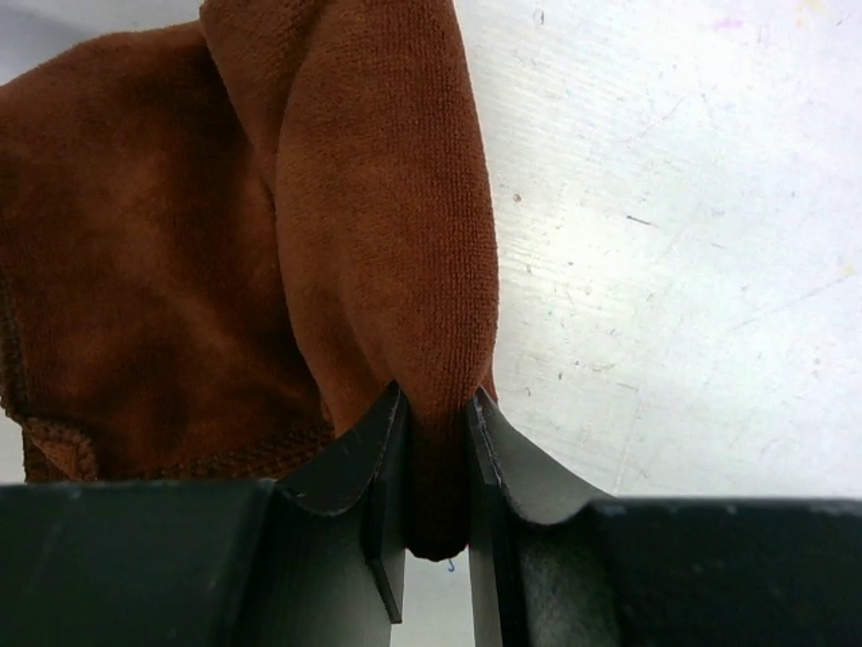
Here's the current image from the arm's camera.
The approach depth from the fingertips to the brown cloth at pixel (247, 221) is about 4.9 centimetres.
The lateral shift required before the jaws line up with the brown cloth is 5.9 centimetres to the left.
